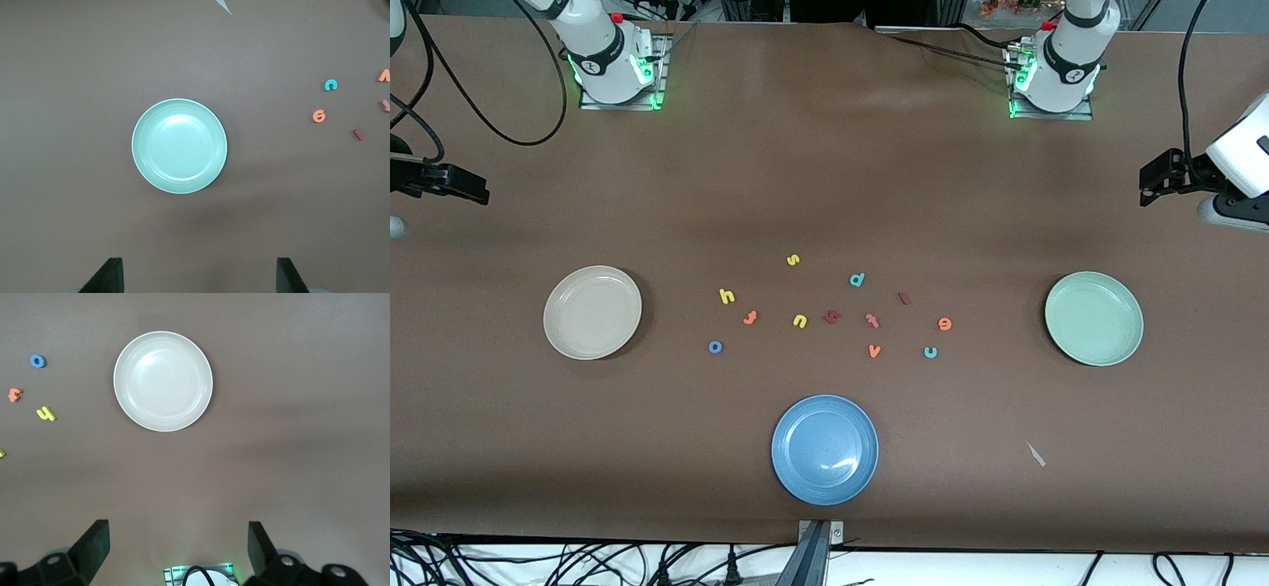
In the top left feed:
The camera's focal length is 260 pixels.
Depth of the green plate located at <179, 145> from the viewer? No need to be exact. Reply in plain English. From the lens, the green plate located at <179, 145> is about 56 centimeters away.
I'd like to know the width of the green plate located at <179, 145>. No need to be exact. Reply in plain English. The span of the green plate located at <179, 145> from edge to edge is 20 centimeters.
